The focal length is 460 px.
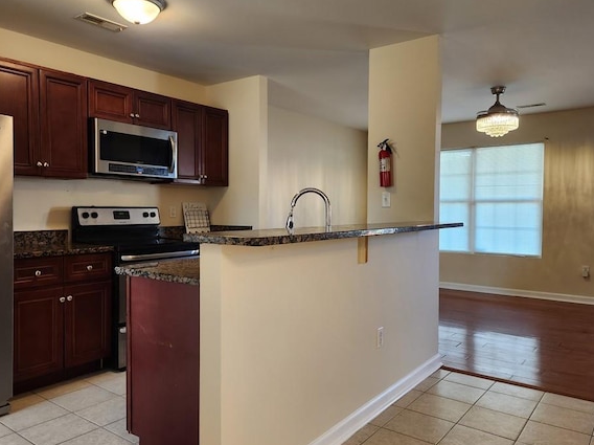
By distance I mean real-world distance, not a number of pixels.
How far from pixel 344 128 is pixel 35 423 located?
548 centimetres

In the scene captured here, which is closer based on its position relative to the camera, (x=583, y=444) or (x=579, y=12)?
(x=583, y=444)

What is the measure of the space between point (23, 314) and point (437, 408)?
2.50m

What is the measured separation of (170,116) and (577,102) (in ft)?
14.5

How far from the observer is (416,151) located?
3.27 m

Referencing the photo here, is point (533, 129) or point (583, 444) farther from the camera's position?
point (533, 129)

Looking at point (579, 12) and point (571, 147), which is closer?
point (579, 12)

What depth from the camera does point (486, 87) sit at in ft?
14.8

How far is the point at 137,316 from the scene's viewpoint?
1992 mm

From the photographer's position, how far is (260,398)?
1.76m

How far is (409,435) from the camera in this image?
229 cm

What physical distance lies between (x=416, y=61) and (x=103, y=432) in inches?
120

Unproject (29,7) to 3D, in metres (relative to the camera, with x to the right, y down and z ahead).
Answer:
(-1.59, -1.28, 2.72)

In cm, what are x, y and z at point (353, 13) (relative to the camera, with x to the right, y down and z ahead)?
(35, -128, 279)

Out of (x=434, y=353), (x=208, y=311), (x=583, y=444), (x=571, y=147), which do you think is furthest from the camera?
(x=571, y=147)

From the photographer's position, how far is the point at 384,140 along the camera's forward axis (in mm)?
3404

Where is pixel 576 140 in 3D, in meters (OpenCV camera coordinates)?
(3.38, -0.98, 5.49)

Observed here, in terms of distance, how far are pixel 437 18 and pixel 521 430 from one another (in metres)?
2.43

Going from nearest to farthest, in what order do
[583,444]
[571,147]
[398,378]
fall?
[583,444]
[398,378]
[571,147]

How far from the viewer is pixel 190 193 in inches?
174

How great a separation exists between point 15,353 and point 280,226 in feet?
11.0

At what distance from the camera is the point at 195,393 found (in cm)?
179

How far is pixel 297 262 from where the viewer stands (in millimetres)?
1898
